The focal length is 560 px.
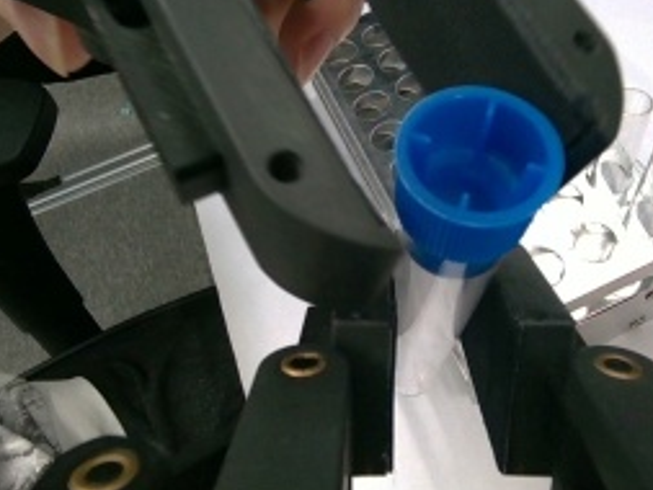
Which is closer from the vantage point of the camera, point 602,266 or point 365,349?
point 365,349

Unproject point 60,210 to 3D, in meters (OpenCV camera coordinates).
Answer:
(-0.617, -0.082, 1.359)

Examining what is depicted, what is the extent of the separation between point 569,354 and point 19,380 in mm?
437

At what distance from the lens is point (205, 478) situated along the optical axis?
2.56 inches

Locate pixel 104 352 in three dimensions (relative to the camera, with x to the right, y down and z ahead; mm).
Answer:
(-183, 89, 483)

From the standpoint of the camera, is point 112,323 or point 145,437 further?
point 112,323

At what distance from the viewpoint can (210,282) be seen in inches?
45.39

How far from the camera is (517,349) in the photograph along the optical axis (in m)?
0.070

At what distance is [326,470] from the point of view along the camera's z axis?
52 millimetres

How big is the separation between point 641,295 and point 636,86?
6.80 inches

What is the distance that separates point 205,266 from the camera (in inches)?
46.27

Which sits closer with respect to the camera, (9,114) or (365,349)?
(365,349)

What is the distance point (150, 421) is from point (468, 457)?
0.810 ft

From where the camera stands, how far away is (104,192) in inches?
53.35

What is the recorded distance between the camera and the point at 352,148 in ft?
0.948

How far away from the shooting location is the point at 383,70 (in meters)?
0.287
